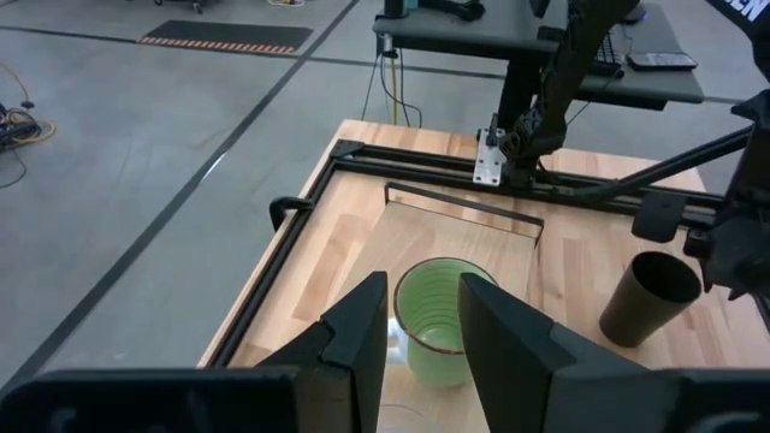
How far in front of the end effector tip, along its axis, is the light green mug at (424, 326), in metres? Tell me briefly.
0.214 meters along the approach axis.
